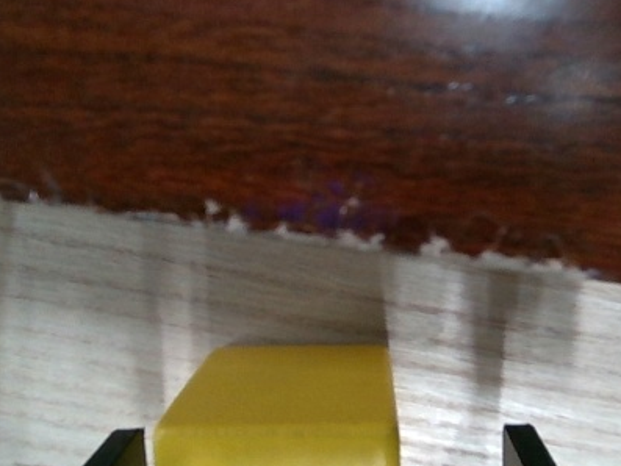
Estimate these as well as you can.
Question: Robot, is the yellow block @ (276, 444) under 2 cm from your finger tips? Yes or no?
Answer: no

